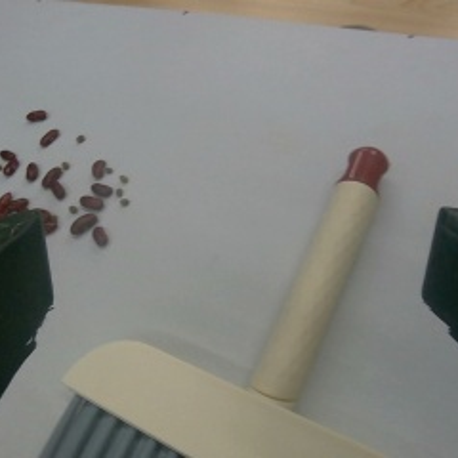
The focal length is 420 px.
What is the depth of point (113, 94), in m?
0.334
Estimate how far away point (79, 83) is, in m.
0.353
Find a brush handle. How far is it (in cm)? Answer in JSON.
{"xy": [315, 287], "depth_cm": 19.9}
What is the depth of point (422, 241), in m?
0.209
